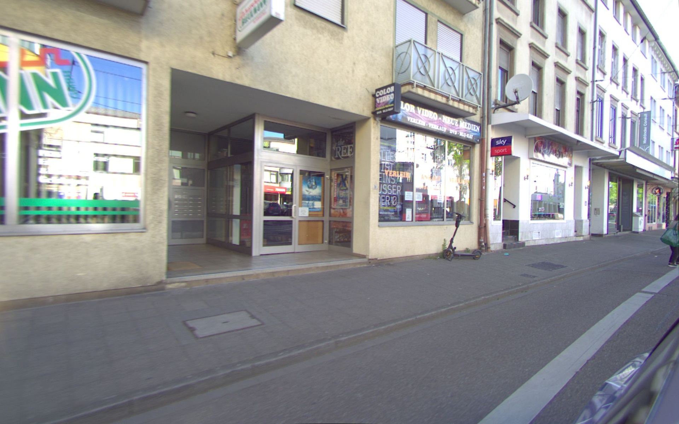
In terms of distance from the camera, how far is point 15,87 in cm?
417

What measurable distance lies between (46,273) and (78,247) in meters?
0.43

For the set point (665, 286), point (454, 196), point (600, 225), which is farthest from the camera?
point (600, 225)

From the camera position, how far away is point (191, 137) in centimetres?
962

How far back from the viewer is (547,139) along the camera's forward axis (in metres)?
13.2

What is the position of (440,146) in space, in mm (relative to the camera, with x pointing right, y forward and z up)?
(3031, 10110, 1709)

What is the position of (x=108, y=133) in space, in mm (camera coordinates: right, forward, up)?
(-3271, 5072, 1032)

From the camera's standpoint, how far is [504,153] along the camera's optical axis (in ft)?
35.5

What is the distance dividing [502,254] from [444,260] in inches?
102

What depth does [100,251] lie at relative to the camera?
4690 millimetres

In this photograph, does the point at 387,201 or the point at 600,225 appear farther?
the point at 600,225

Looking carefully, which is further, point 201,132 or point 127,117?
point 201,132

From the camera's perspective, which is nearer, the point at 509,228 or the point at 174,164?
the point at 174,164

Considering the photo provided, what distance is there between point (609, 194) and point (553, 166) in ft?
22.8

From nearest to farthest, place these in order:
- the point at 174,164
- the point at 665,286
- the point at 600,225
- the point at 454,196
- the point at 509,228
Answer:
1. the point at 665,286
2. the point at 174,164
3. the point at 454,196
4. the point at 509,228
5. the point at 600,225

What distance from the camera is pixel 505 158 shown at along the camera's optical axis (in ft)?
38.2

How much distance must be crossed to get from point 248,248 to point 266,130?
3.23 m

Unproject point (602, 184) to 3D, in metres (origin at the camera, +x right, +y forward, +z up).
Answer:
(14.49, 19.04, 1.21)

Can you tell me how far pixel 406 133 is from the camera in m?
9.44

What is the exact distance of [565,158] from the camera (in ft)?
47.4

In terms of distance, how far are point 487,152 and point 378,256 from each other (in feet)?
18.1

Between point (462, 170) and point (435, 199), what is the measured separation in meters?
1.66

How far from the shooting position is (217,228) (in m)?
9.85
